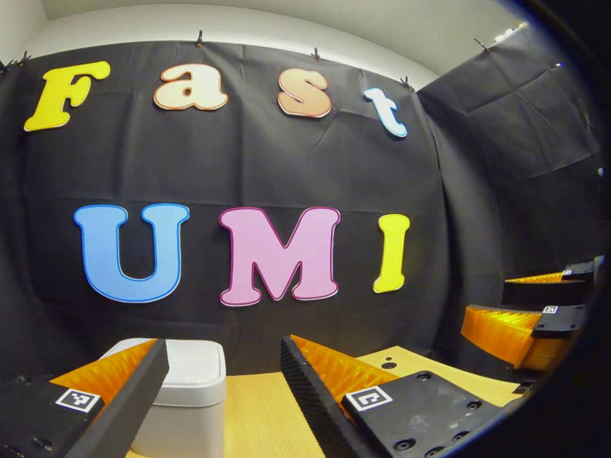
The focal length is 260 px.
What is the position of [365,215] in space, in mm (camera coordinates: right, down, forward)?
(196, -48, 819)

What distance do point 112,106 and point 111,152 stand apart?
0.603 feet

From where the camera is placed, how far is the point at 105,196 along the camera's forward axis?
0.531 meters

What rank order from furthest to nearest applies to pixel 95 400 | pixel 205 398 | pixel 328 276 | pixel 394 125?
pixel 394 125
pixel 328 276
pixel 205 398
pixel 95 400

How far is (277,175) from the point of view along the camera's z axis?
28.10 inches

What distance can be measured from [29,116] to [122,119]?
40.8cm

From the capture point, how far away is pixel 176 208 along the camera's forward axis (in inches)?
23.90

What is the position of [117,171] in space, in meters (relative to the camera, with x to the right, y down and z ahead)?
(-0.497, -0.181, 0.543)

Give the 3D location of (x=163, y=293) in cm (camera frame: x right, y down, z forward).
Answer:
(-37.1, 20.6, 59.8)

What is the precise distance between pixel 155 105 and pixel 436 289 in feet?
4.199

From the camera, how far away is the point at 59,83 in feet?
1.398

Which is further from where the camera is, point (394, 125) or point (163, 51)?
point (394, 125)

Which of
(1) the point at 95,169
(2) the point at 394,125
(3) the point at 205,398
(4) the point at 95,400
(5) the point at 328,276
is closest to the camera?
(4) the point at 95,400

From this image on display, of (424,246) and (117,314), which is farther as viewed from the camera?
(424,246)

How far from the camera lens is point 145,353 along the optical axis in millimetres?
103

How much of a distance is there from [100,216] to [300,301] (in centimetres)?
64.1

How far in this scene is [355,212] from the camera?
0.805 m

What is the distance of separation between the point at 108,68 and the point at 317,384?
3.339 ft

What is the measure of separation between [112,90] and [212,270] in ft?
2.362

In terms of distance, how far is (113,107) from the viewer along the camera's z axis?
0.525 meters

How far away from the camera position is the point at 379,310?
86.0 cm

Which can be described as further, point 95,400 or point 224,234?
point 224,234

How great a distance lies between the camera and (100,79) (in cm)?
49.6
